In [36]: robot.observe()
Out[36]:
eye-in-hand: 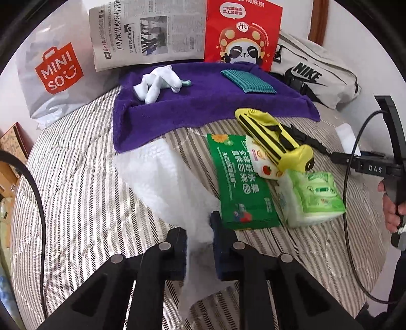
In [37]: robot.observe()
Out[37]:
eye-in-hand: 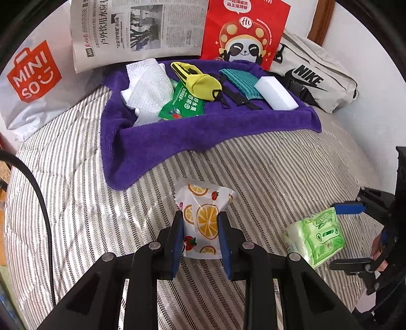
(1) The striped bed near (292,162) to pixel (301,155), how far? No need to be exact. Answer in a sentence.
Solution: As the crow flies, the striped bed near (292,162) to pixel (301,155) is 30 mm.
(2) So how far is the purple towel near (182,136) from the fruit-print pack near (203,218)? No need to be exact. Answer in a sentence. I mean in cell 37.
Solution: The distance separating the purple towel near (182,136) and the fruit-print pack near (203,218) is roughly 84 mm.
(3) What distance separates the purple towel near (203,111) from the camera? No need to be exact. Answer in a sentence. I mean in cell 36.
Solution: Along the camera's viewing axis, the purple towel near (203,111) is 185 mm out.
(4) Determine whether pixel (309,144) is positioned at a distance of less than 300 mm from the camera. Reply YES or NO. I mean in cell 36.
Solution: YES.
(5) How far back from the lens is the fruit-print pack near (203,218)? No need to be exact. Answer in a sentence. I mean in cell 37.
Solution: The fruit-print pack near (203,218) appears at a camera distance of 114 mm.
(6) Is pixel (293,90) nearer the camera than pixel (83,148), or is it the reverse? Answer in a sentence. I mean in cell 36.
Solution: Looking at pixel (293,90) and pixel (83,148), the camera sits closer to pixel (83,148).
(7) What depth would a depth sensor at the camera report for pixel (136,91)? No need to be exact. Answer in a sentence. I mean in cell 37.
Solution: The camera is separated from pixel (136,91) by 155 mm.
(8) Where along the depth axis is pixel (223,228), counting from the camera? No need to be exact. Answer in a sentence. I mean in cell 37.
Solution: Seen from the camera, pixel (223,228) lies at a depth of 95 mm.
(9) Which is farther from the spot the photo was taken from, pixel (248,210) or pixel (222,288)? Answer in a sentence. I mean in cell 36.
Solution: From the camera's viewpoint, the farther of pixel (248,210) and pixel (222,288) is pixel (248,210).
